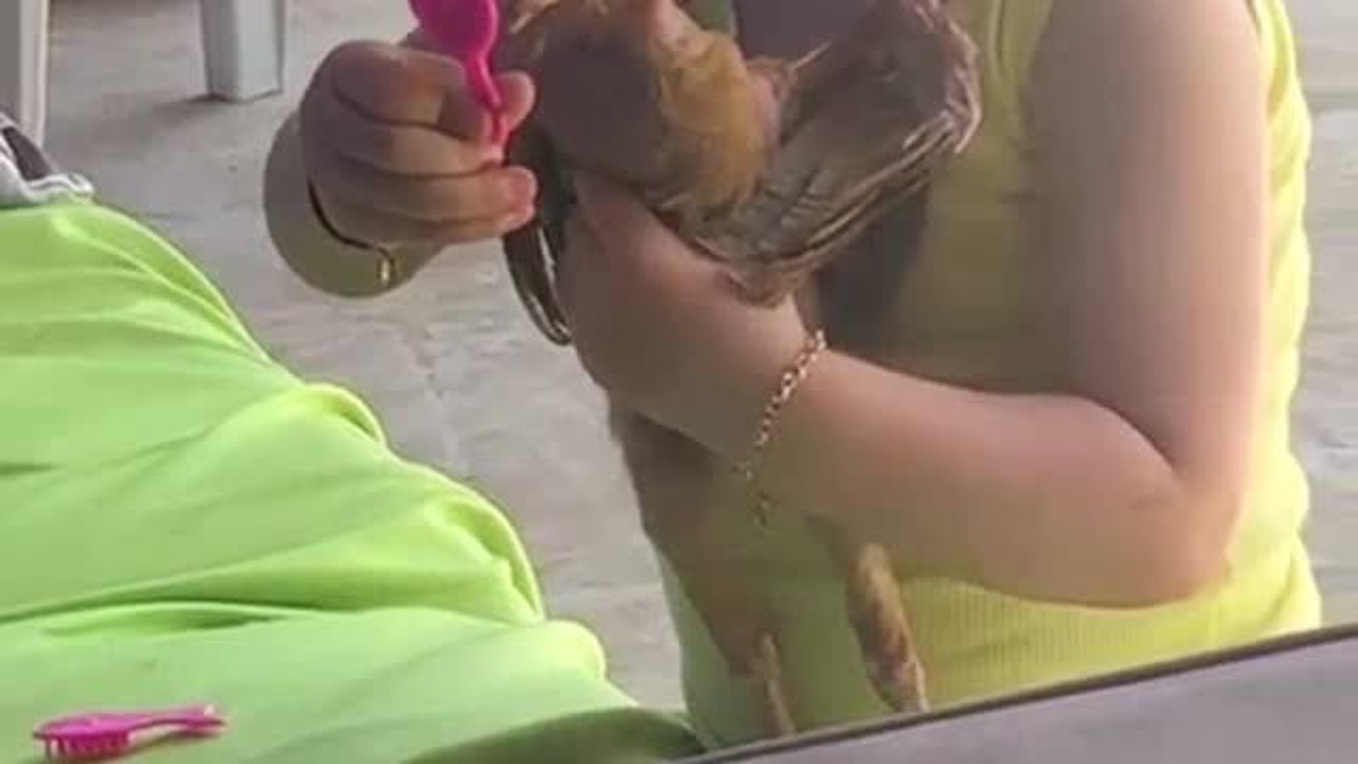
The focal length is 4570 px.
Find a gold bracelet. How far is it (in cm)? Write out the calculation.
Pixel: (773, 419)
Endpoints: (756, 518), (815, 332)
Size in pixels = sqrt((815 - 756)**2 + (518 - 332)**2) = 195 px
Real size ~ 5.8 cm
Distance = focal length * real size / size in pixels = 4570 * 5.8 / 195 = 135.9 cm
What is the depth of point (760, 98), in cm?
127.7
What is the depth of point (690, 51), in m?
1.266
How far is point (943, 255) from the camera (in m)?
1.380
